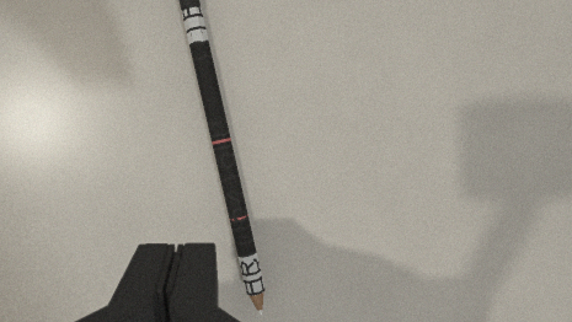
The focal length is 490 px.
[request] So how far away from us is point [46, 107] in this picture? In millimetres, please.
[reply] 198 millimetres
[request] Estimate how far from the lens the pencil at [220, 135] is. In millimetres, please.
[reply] 197 millimetres
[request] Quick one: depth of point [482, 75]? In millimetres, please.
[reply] 213 millimetres
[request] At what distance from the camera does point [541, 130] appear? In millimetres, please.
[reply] 216 millimetres
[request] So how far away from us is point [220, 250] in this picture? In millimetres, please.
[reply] 207 millimetres
